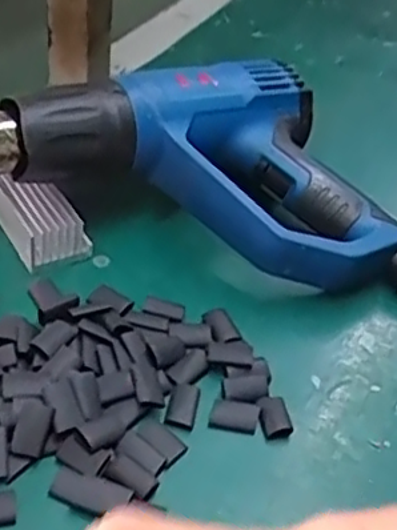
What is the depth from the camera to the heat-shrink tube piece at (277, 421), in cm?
39.0
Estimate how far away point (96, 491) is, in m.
0.345
